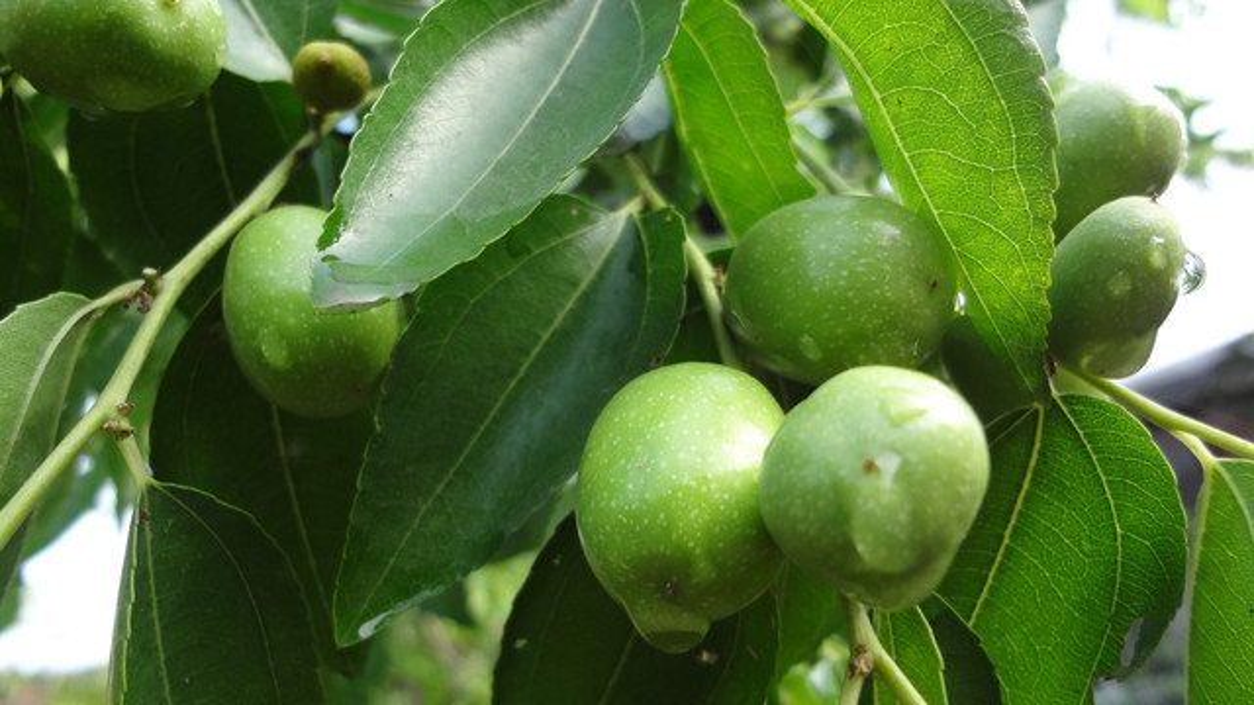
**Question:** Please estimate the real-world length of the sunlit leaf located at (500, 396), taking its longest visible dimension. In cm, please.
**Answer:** close to 6.1 cm

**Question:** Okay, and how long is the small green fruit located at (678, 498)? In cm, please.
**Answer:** Best guess, 2.9 cm.

